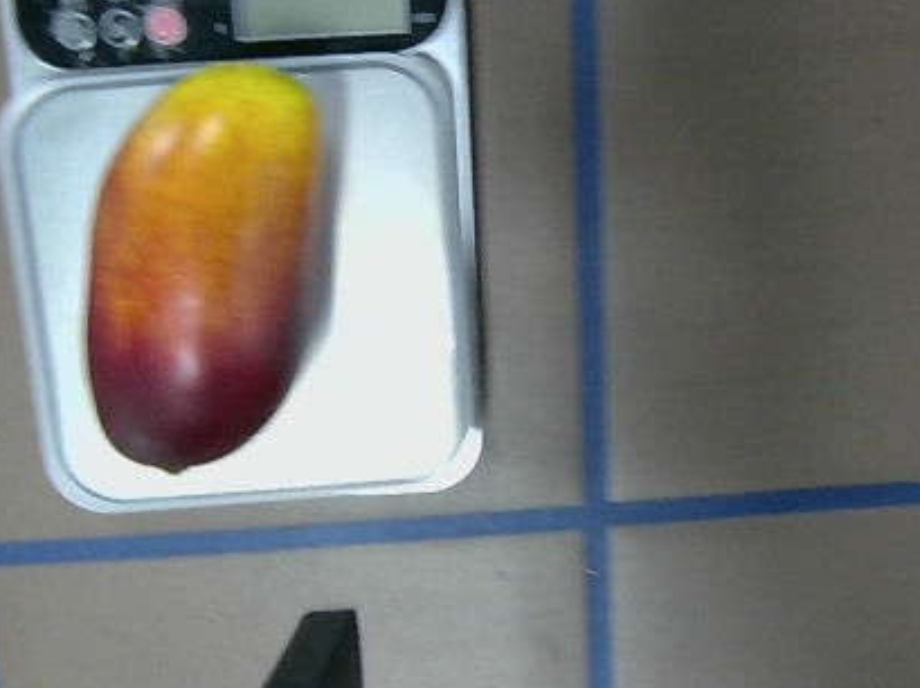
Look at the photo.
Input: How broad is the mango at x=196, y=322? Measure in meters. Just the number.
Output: 0.065
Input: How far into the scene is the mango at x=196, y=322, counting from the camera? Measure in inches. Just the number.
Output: 12.1
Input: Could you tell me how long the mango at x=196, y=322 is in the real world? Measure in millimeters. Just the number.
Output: 121
